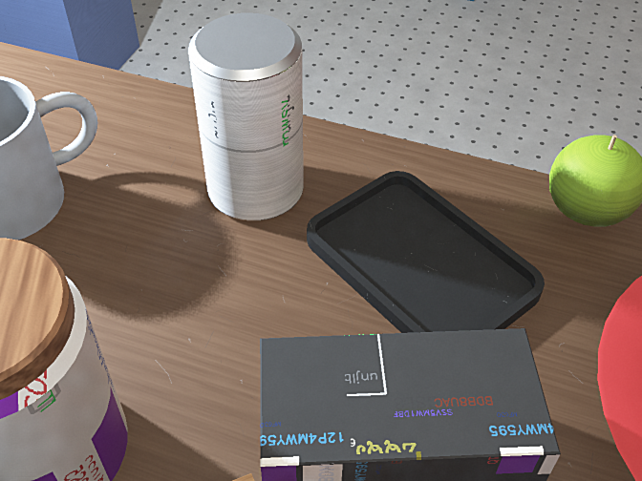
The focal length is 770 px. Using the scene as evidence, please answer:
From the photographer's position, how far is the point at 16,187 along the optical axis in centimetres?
47.9

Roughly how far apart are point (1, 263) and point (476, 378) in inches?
8.56

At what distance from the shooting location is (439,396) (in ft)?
1.16

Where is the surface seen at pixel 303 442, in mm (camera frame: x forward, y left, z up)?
(338, 8, -88)

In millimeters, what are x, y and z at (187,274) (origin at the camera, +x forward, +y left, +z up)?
(488, 84, -21)

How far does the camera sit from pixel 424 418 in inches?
13.63

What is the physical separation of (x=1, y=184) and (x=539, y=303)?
337 mm

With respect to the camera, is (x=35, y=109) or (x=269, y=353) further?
(x=35, y=109)

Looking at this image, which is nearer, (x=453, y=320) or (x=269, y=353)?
(x=269, y=353)

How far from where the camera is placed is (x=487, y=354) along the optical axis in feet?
1.21

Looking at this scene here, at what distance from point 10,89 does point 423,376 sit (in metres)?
0.33

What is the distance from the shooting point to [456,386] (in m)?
0.36

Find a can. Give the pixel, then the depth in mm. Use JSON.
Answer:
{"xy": [249, 114], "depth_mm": 447}

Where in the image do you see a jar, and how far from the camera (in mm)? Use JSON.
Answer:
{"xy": [0, 366], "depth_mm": 294}

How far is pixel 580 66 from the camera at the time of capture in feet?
7.25

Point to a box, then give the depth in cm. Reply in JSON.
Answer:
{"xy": [404, 407], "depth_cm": 35.0}

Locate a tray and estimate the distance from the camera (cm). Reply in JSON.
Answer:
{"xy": [422, 259], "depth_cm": 49.5}

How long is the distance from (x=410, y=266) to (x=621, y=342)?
13.1cm

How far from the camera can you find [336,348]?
1.215 feet

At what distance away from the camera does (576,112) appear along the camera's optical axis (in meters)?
2.07
